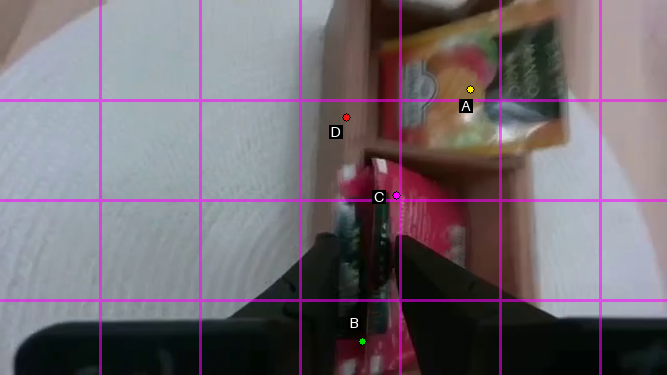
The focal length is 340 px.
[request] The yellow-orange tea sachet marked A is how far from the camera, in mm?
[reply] Maybe 133 mm.
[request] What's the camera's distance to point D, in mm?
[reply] About 111 mm from the camera.
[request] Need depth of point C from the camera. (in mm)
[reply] About 108 mm.
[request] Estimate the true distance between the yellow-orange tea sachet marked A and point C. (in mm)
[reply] Roughly 59 mm in a straight line.
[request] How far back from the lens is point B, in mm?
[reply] It's 96 mm away.
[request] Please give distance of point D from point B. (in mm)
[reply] About 68 mm.
